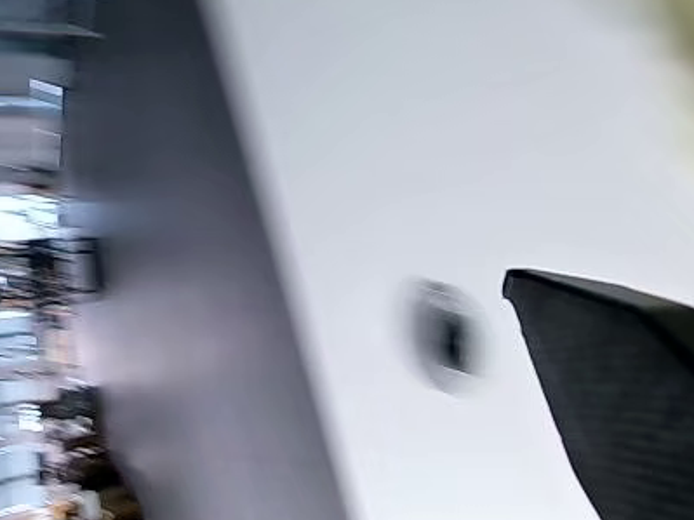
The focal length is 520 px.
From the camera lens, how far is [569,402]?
0.268 ft

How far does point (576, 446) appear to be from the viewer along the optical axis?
0.081 m

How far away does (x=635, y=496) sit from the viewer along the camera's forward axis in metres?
0.067

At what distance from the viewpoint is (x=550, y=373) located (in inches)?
3.44

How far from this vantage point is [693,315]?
0.069 metres
